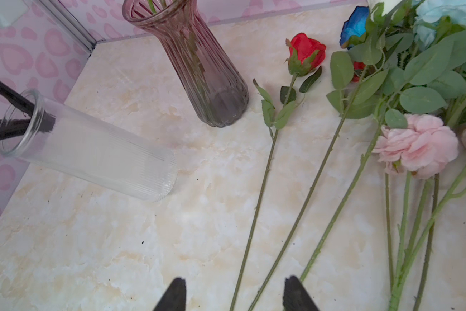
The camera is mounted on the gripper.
Is the loose stems at (262, 198) left or right of the fingertips from this viewpoint?
A: right
B: left
A: right

From the gripper's fingertips, is the purple ribbed vase at (200, 60) at most 0.2m away in a straight line?
A: Yes
B: No
B: No

Where is the purple ribbed vase at (200, 60) vertically in the frame compared to the loose stems at (262, 198), up or down?
A: up
B: down
A: up

